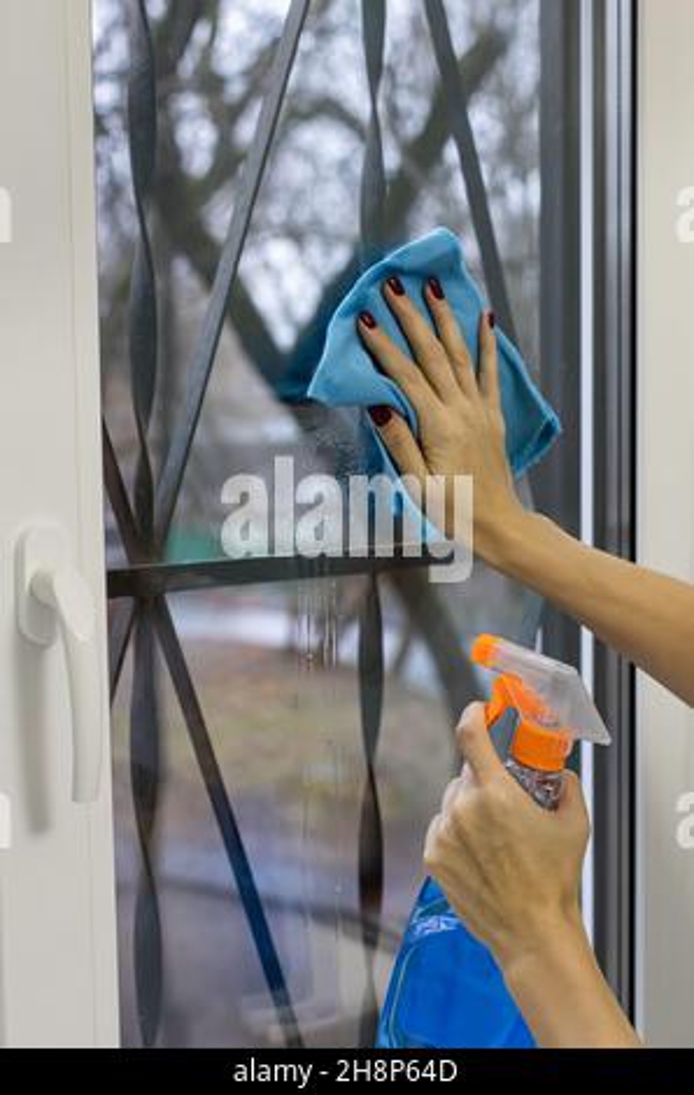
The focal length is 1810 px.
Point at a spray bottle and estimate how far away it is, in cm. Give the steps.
Position in the image: (434, 935)
Opposite edges: (429, 1047), (550, 660)
Size in the image = sqrt((550 - 429)^2 + (1047 - 660)^2) = 405 px
Real size: about 24.6 cm
Distance = focal length * real size / size in the image = 1810 * 24.6 / 405 = 109.9 cm
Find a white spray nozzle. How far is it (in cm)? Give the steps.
Position in the image: (546, 688)
Opposite edges: (480, 637), (611, 739)
Size in the image = sqrt((611 - 480)^2 + (739 - 637)^2) = 166 px
Real size: about 9.5 cm
Distance = focal length * real size / size in the image = 1810 * 9.5 / 166 = 103.6 cm
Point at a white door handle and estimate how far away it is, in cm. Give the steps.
Position in the image: (75, 630)
Opposite edges: (38, 527), (96, 795)
Size in the image = sqrt((96 - 38)^2 + (795 - 527)^2) = 274 px
Real size: about 14.5 cm
Distance = focal length * real size / size in the image = 1810 * 14.5 / 274 = 95.8 cm
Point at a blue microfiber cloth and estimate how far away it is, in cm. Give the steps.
Position in the image: (466, 304)
Opposite edges: (345, 297), (553, 441)
Size in the image = sqrt((553 - 345)^2 + (441 - 297)^2) = 253 px
Real size: about 15.2 cm
Distance = focal length * real size / size in the image = 1810 * 15.2 / 253 = 108.7 cm
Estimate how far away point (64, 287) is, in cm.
96.7
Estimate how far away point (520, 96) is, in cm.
120.2
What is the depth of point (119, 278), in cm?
102.6
